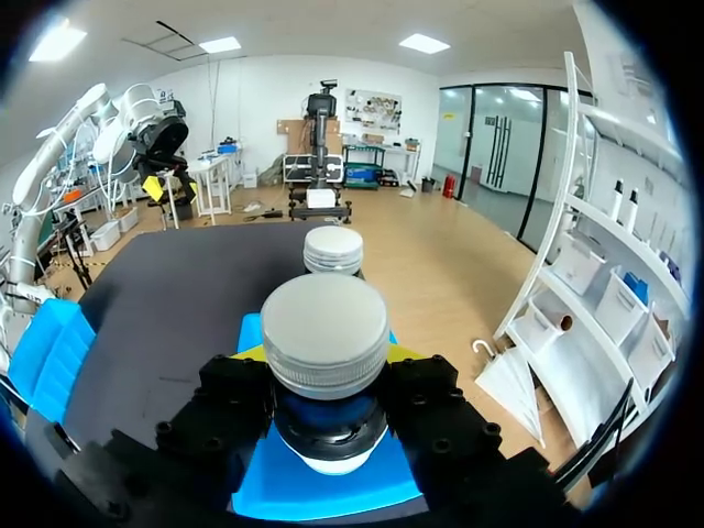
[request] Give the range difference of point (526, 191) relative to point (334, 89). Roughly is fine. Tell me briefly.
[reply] -1.0 m.
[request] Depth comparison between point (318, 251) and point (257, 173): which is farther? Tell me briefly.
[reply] Farther: point (257, 173)
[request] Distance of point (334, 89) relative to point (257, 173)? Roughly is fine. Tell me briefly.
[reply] ~2.1 m
